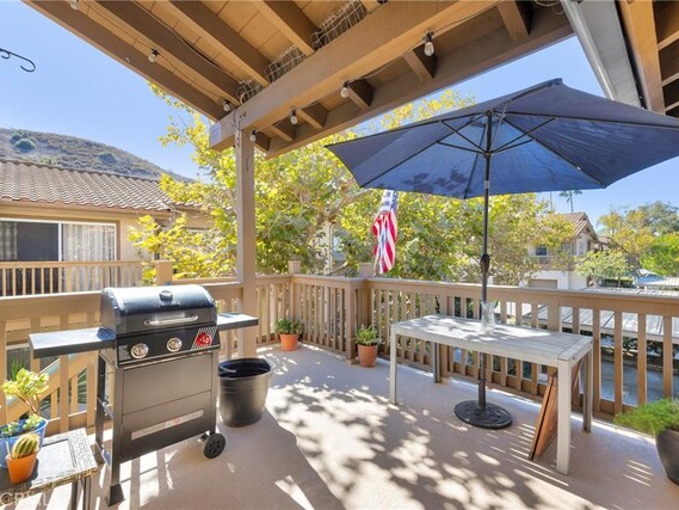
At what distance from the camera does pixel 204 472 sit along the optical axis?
2.12 m

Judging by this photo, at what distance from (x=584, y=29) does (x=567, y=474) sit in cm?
246

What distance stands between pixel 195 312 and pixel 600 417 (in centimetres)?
311

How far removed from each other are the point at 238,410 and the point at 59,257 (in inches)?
279

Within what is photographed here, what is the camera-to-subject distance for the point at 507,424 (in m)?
2.57

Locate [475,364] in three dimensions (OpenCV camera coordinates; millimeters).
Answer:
(1396, 1122, 3391)

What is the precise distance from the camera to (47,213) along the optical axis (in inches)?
276

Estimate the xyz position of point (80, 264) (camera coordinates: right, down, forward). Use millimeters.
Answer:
(-4756, 180, 6496)

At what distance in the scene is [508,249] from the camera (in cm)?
912

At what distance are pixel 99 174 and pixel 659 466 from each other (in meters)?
12.6

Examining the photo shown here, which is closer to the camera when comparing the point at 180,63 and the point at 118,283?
the point at 180,63

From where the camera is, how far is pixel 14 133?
23.2 m

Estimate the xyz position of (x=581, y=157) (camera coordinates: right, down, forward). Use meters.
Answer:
(1.86, -0.75, 2.50)

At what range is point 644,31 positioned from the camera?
1619 millimetres

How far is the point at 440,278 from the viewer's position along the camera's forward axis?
6.79 metres

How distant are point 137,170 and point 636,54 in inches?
1087

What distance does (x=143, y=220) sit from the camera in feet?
20.5

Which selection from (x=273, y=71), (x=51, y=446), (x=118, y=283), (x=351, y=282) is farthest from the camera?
(x=118, y=283)

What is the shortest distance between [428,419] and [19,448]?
8.03ft

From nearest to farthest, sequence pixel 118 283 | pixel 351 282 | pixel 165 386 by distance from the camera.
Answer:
pixel 165 386 → pixel 351 282 → pixel 118 283

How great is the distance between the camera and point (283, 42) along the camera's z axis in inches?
116

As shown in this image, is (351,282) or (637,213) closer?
(351,282)

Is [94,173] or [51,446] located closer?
[51,446]
